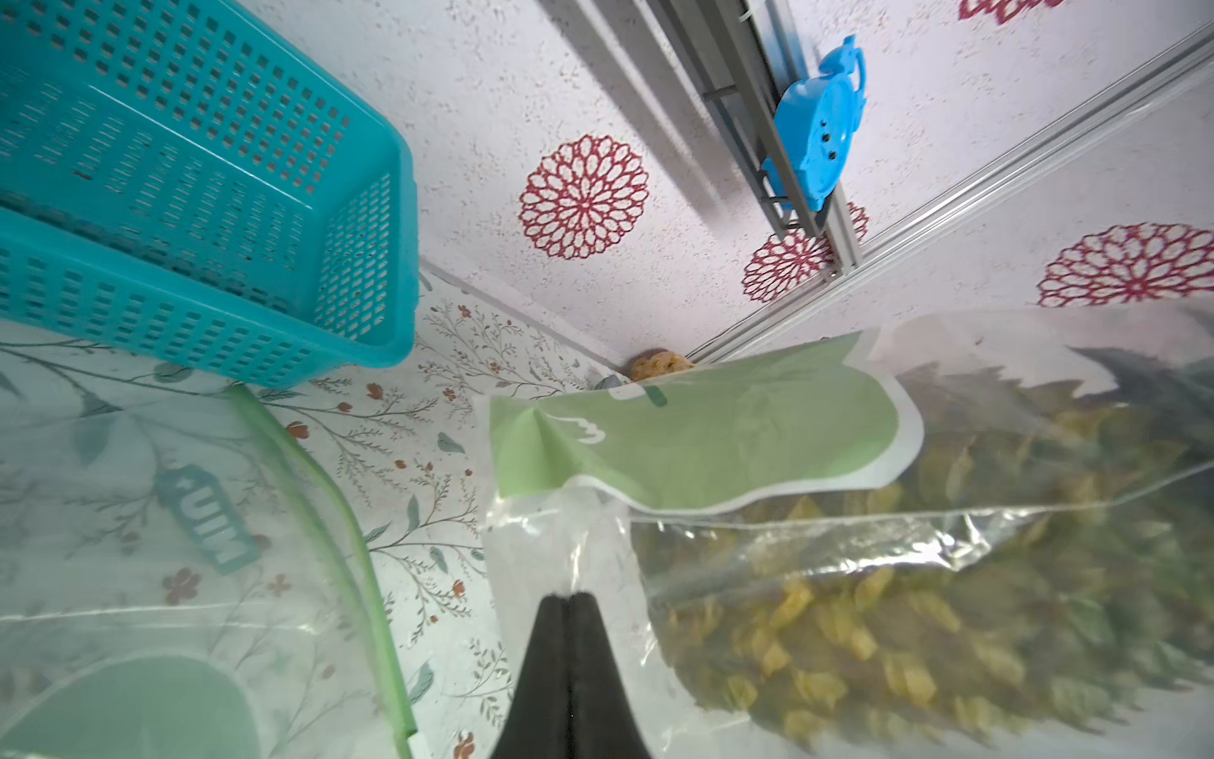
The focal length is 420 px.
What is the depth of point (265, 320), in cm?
21.3
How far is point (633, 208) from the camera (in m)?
0.553
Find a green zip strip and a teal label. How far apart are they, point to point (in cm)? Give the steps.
Green zip strip: pixel (364, 599), depth: about 27.8 cm
Teal label: pixel (191, 494), depth: about 23.9 cm
Difference across the image: about 10.7 cm
Depth difference = 27.8 - 23.9 = 3.9 cm
Total distance = sqrt(difference across the image^2 + depth difference^2) = sqrt(10.7^2 + 3.9^2) = 11.4 cm
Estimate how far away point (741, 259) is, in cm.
68.3
